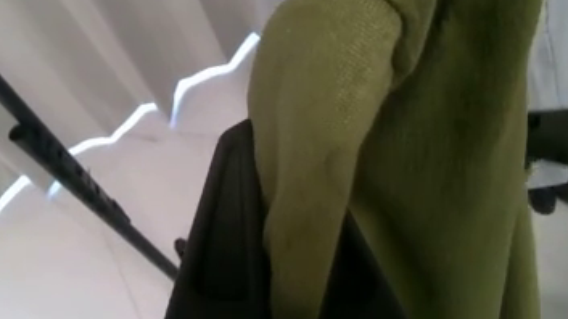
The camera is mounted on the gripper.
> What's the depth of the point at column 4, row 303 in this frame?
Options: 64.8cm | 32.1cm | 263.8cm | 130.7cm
130.7cm
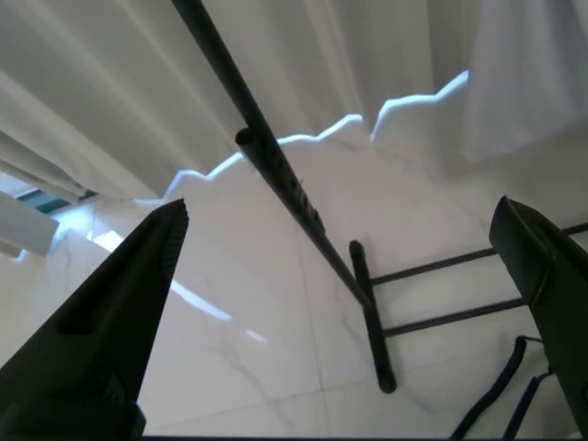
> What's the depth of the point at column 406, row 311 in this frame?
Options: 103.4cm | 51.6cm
103.4cm
